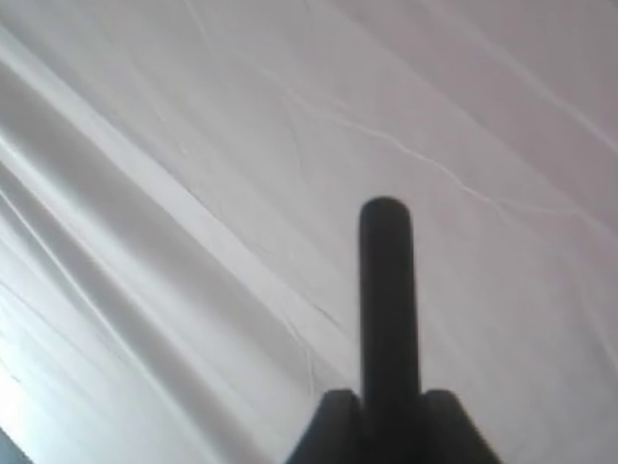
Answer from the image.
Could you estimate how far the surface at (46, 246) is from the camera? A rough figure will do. From the lens, the surface at (46, 246) is about 106 cm away.
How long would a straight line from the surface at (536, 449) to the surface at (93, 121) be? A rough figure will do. Between the surface at (536, 449) and the surface at (93, 121), the distance is 51 cm.
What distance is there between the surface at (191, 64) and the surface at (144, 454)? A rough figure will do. The distance of the surface at (191, 64) from the surface at (144, 454) is about 92 cm.
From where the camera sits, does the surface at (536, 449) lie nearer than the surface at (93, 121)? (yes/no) yes
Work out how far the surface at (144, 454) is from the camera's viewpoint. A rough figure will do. The surface at (144, 454) sits 133 cm from the camera.
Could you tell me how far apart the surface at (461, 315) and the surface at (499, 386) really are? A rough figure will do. Straight-line distance, the surface at (461, 315) to the surface at (499, 386): 6 cm.
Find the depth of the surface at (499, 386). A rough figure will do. In camera coordinates, the surface at (499, 386) has a depth of 54 cm.
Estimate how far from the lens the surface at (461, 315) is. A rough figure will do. The distance between the camera and the surface at (461, 315) comes out to 52 cm.
